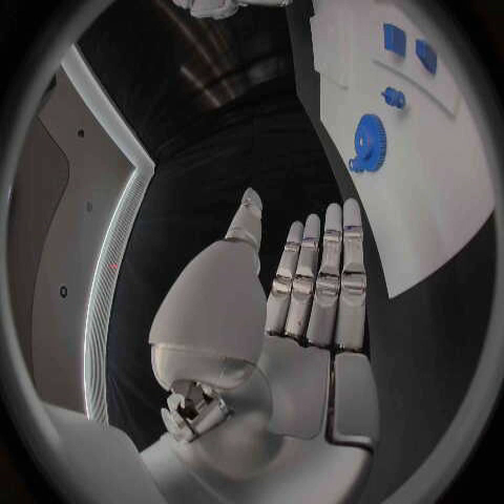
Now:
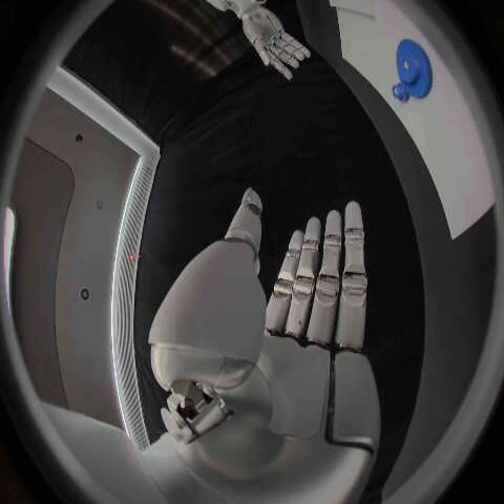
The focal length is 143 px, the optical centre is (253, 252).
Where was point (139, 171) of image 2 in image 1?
[131, 183]
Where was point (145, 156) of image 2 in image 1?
[139, 170]
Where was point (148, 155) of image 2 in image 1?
[143, 170]
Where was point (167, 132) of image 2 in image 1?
[164, 152]
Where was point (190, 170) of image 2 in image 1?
[178, 207]
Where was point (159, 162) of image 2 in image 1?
[152, 179]
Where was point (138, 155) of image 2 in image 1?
[133, 167]
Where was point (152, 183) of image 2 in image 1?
[142, 201]
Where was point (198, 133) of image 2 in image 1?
[193, 166]
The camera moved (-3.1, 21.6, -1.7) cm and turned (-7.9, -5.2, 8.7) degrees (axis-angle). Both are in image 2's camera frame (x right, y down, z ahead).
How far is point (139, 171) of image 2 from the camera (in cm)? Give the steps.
In image 1: (131, 183)
Lens distortion: too large to triangulate
Depth ~ 135.9 cm
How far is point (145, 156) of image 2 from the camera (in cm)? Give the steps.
In image 1: (139, 170)
Lens distortion: too large to triangulate
Depth ~ 142.5 cm
